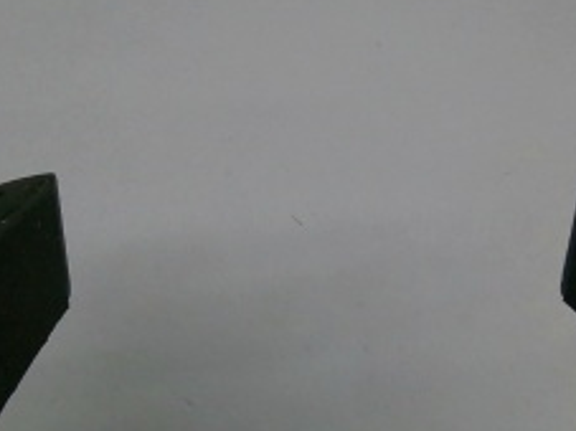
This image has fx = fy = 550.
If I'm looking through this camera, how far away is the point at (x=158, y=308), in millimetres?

Approx. 154 mm.

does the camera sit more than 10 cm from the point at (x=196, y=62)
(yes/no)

Yes.

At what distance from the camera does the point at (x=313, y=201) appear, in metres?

Approx. 0.184 m.

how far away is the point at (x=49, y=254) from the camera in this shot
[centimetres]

Approx. 8.5 cm.

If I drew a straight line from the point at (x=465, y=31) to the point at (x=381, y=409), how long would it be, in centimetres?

Approx. 18.0 cm.

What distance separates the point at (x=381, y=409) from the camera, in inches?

Approx. 6.0 in.

